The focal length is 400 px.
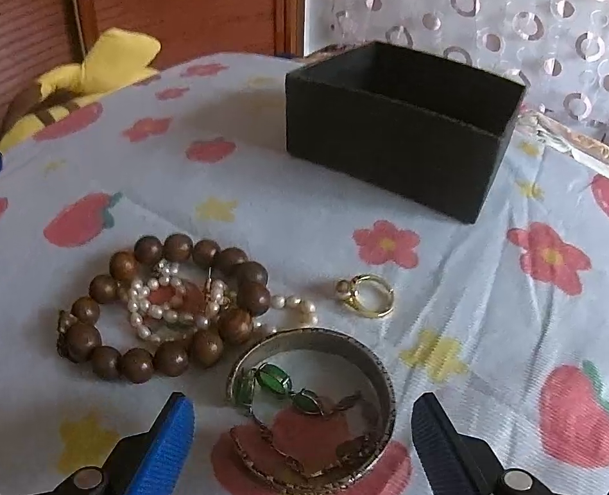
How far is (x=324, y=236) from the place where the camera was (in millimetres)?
198

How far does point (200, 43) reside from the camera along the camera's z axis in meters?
0.989

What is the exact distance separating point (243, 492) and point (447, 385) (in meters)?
0.084

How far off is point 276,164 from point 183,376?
0.500 feet

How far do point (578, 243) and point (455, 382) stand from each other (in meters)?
0.142

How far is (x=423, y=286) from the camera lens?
0.572 feet

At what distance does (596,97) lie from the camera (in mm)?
1435

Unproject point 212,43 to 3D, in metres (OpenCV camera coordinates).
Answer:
(-0.262, -0.603, 1.029)

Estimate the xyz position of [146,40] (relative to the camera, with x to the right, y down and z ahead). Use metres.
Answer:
(-0.276, -0.379, 0.600)

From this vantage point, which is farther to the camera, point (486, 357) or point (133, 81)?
point (133, 81)

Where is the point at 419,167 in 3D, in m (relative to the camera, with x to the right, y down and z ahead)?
(0.062, -0.044, 0.207)

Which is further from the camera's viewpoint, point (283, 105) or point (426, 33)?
point (426, 33)

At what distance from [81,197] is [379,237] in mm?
187

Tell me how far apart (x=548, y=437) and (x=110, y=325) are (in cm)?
18.7

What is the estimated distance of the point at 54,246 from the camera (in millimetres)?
194

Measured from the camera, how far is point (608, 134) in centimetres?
149.3

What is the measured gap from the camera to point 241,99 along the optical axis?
335 mm

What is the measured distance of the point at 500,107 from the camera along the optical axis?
0.842ft

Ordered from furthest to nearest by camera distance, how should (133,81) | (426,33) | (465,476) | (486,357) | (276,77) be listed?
(426,33) > (133,81) > (276,77) > (486,357) > (465,476)

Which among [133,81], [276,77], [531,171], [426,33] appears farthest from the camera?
[426,33]

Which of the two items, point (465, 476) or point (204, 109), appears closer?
point (465, 476)

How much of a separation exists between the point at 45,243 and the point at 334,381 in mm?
181

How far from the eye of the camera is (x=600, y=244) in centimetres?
20.5
